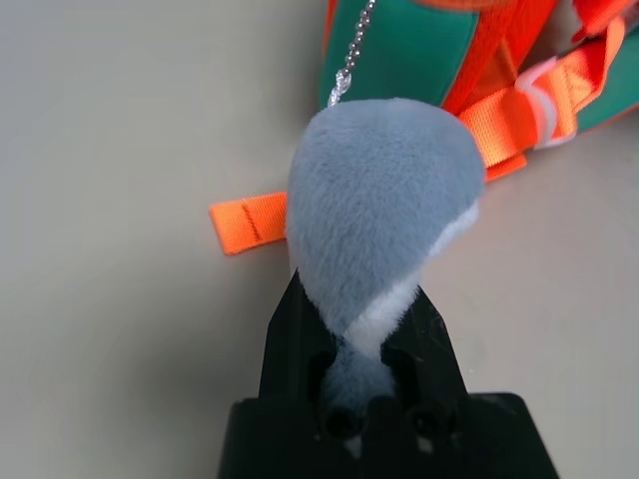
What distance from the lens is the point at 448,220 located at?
0.299 feet

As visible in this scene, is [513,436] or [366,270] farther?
[366,270]

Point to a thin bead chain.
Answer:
(354, 45)

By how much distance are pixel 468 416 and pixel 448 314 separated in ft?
0.34

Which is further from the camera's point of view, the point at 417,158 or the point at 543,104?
the point at 543,104

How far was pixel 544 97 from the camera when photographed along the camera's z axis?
6.37 inches

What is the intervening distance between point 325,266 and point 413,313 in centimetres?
2.2

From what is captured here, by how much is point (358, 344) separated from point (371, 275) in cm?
1.5

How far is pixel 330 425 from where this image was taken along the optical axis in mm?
66

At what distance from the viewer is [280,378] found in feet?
0.26

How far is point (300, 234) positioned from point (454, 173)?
0.04m

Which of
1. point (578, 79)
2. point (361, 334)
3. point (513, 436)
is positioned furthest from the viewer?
point (578, 79)

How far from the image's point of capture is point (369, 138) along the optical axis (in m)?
0.10

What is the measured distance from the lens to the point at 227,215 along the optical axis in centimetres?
16.6

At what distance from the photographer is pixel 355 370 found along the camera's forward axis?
0.264 feet

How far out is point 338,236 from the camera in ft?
0.29

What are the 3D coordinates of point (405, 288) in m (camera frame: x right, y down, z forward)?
(0.019, 0.010, 0.086)

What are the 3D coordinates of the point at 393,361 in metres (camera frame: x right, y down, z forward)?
(0.015, 0.025, 0.082)
